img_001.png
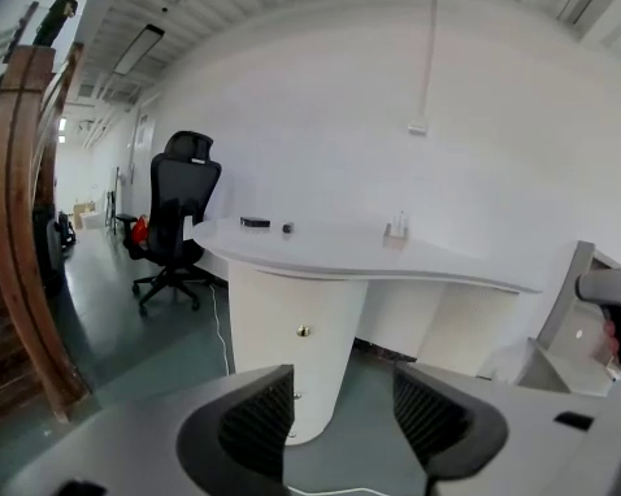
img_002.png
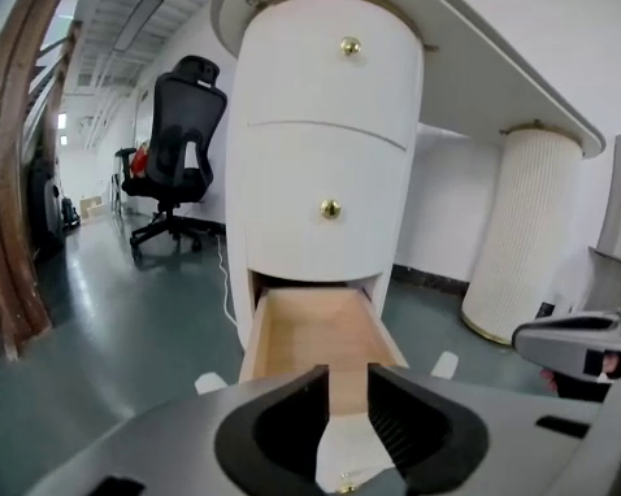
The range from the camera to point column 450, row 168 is 70.7 cm.
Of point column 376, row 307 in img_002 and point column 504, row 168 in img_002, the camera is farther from point column 504, row 168 in img_002.
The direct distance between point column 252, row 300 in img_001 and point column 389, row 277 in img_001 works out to 27.4 cm.
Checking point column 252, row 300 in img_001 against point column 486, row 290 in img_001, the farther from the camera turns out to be point column 486, row 290 in img_001.
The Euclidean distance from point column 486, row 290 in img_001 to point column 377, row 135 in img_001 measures 86.1 cm.
